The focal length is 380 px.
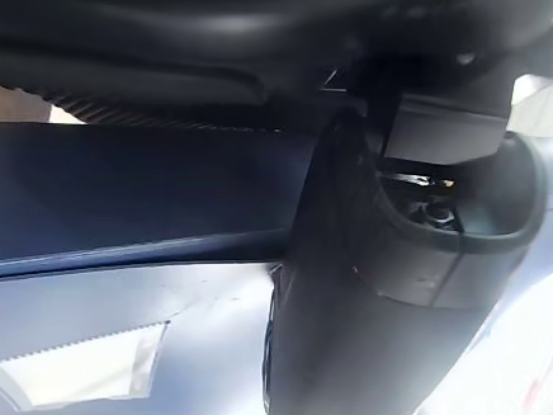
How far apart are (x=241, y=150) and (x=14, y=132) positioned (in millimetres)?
67

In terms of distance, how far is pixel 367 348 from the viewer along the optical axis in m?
0.06

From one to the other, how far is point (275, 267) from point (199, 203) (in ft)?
0.08

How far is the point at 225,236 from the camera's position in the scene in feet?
0.30

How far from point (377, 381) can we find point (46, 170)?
0.10 m

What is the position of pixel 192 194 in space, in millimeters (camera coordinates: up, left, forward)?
(3, 22, 97)

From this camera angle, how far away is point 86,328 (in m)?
0.10

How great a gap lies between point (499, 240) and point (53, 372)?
0.446ft

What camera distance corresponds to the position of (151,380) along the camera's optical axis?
134 mm

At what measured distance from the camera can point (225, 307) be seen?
0.355ft

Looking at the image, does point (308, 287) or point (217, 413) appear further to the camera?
point (217, 413)

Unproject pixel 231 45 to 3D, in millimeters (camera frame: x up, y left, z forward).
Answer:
(21, 6, 51)

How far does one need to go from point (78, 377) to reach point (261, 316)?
2.82 inches

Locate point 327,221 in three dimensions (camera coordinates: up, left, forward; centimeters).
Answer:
(-0.2, -0.8, 6.1)

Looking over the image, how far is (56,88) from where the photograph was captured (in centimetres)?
6.2

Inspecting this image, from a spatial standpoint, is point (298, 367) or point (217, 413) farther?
point (217, 413)

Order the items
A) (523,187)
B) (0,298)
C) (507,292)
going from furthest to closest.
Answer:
(507,292), (0,298), (523,187)

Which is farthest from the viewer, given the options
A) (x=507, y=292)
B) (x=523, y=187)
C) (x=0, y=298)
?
(x=507, y=292)

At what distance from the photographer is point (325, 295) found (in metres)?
0.06

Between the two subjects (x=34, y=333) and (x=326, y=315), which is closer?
(x=326, y=315)

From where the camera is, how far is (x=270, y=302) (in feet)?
0.35

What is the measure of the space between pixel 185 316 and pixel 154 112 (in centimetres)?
5.8

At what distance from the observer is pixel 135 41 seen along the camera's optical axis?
5.0 cm
